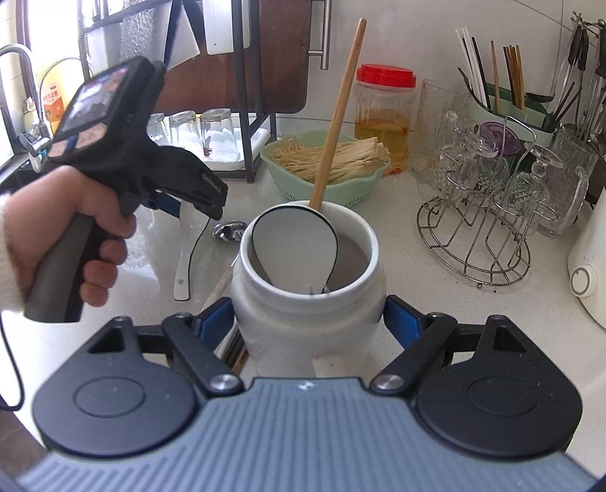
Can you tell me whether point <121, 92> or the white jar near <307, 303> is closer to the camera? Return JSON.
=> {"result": "white jar near <307, 303>"}
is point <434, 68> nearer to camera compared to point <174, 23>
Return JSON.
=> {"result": false}
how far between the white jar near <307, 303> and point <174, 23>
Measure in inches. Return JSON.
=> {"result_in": 16.0}
